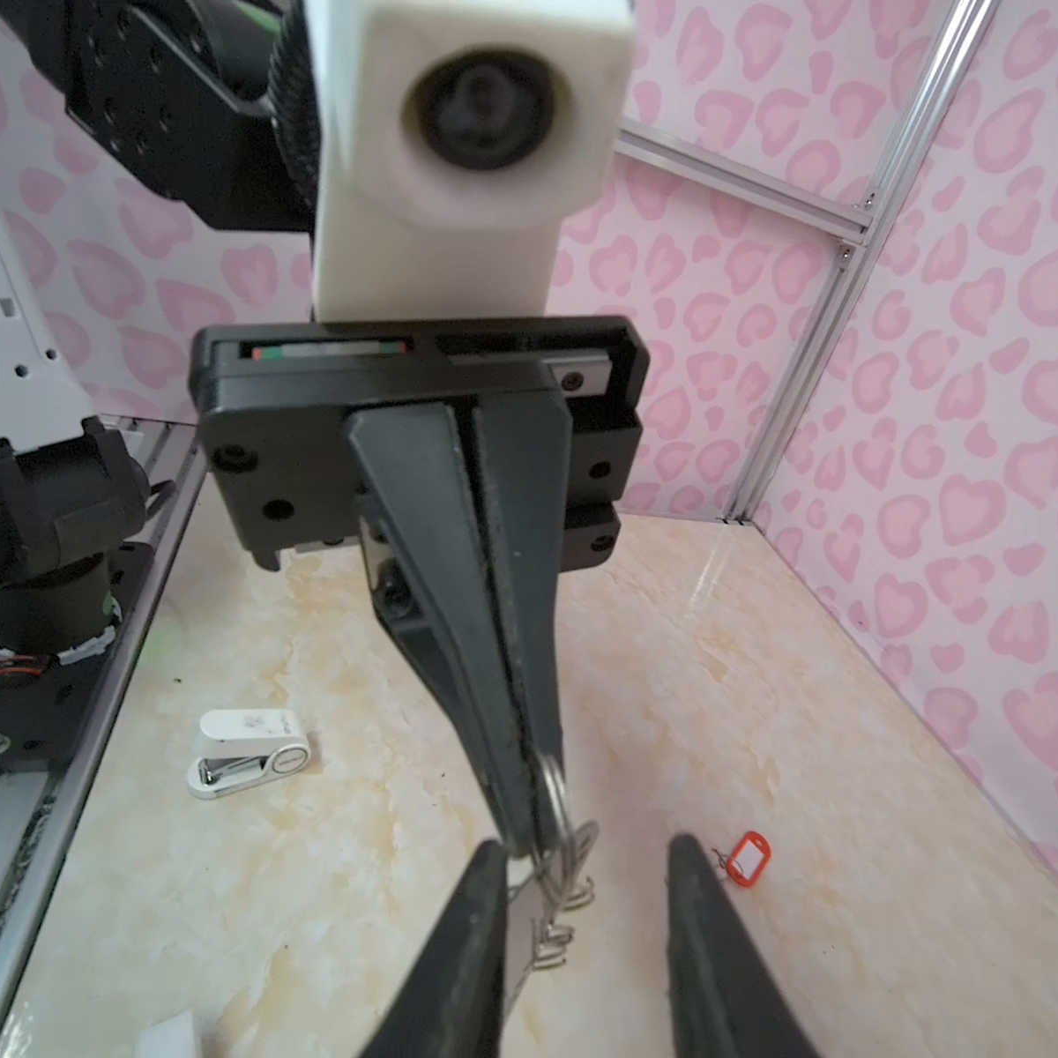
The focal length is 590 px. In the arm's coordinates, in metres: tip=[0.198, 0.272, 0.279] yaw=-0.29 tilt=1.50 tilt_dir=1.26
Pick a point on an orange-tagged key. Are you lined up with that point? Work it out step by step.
Orange-tagged key: pixel (745, 861)
Spot straight below the gripper: below the image
Gap right in the image ≈ 0.200 m
Gap up in the image ≈ 0.197 m
Image right, in the arm's axes = (cos(yaw), sin(yaw)) = (cos(-0.29), sin(-0.29)) = (0.958, -0.286)
Image up, in the arm's axes = (-sin(yaw), cos(yaw)) = (0.286, 0.958)
Move = gap right × image right + gap up × image up = 0.200 × (0.958, -0.286) + 0.197 × (0.286, 0.958) = (0.248, 0.132) m
Target = tip + move = (0.198, 0.272) + (0.248, 0.132) = (0.446, 0.404) m
Length of the move = √(0.248² + 0.132²) = 0.281 m
Lined up (within 0.02 m)? 0.281 ≥ 0.02, so no
